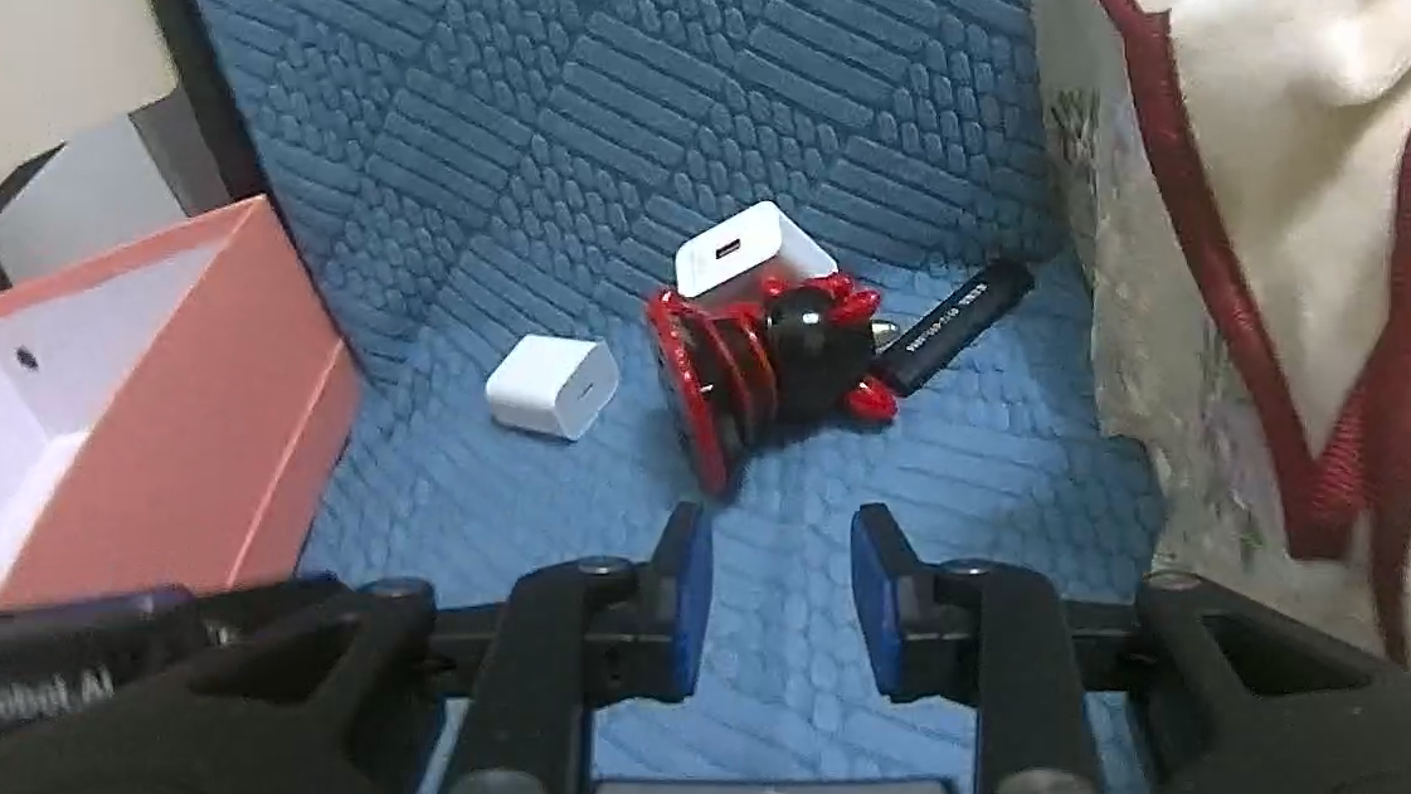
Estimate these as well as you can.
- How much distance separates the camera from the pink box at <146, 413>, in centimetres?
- 29.5 centimetres.
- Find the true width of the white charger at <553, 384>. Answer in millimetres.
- 54 millimetres.
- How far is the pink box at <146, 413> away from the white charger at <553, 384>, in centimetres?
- 17.6 centimetres.
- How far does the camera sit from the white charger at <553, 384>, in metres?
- 0.387 metres.
